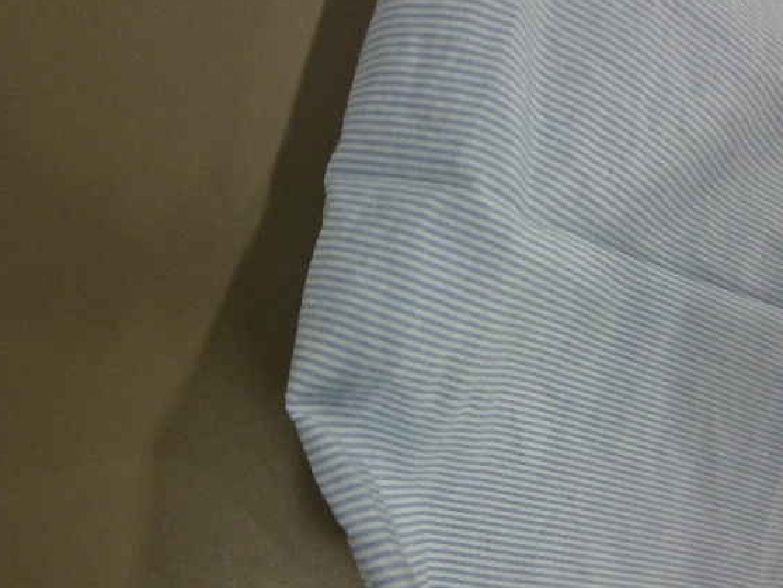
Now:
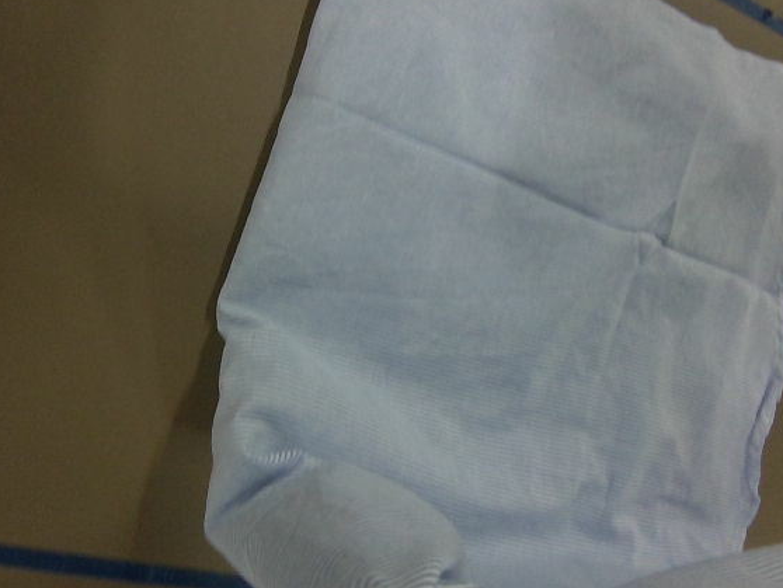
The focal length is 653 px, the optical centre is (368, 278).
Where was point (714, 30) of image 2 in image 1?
out of view
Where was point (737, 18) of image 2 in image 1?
out of view
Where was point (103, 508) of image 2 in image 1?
out of view
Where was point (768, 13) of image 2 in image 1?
out of view
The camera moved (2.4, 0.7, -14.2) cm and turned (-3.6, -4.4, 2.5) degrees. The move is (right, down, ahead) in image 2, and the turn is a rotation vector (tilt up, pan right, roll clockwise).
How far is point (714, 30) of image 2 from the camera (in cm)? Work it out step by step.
Match in image 1: out of view, so can't triangulate
Depth by eye: about 38.6 cm
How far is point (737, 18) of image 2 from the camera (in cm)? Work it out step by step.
Match in image 1: out of view, so can't triangulate
Depth by eye: about 39.3 cm
